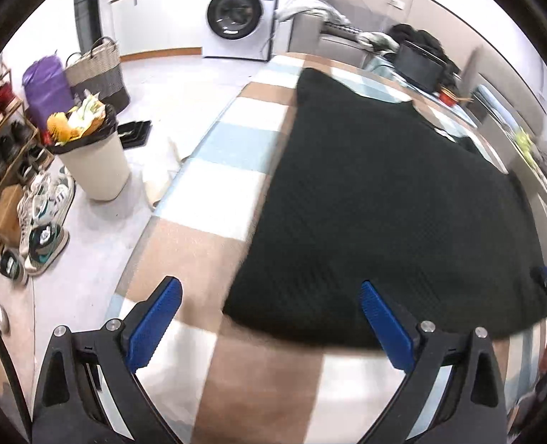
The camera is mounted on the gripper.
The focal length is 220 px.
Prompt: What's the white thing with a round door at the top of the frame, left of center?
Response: It's a front-loading washing machine.

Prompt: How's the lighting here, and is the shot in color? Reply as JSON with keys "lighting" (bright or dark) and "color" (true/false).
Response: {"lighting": "bright", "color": true}

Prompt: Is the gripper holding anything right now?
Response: No, both blue-tipped fingers are apart with nothing between them.

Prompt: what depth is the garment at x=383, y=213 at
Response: approximately 172 millimetres

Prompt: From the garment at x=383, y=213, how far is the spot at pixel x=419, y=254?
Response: approximately 49 millimetres

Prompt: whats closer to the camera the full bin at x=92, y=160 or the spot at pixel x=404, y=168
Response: the spot at pixel x=404, y=168

